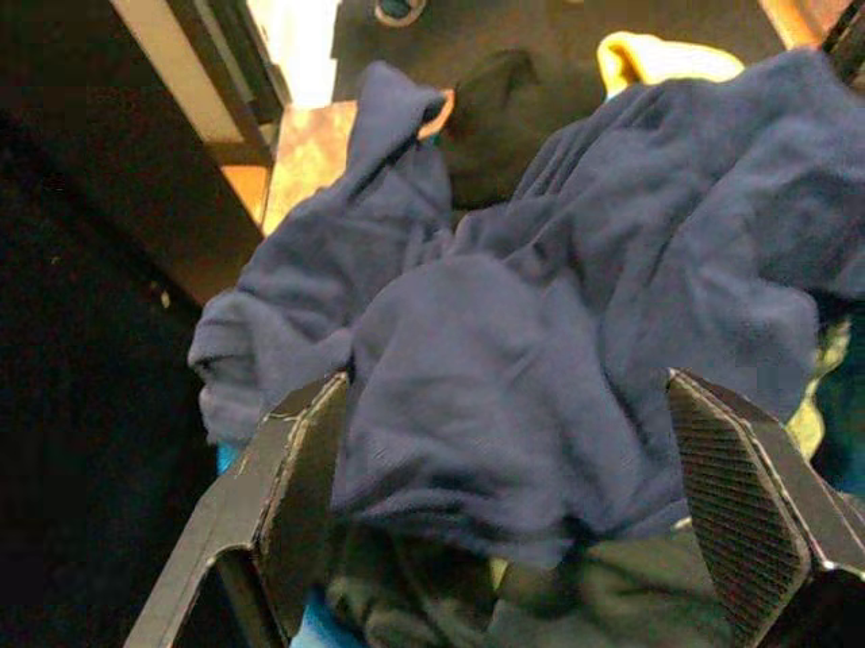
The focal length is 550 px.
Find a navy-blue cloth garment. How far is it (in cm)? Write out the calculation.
Position in the image: (665, 235)
Edges: (202, 323), (814, 303)
Span in pixels = √((814 - 202)² + (323 - 303)²) = 612 px
Actual span ≈ 22.9 cm
Distance = focal length · actual span / span in pixels = 550 · 22.9 / 612 = 20.6 cm
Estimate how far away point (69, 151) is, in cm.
21.1
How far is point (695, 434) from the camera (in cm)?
9.9
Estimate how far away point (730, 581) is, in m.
0.084
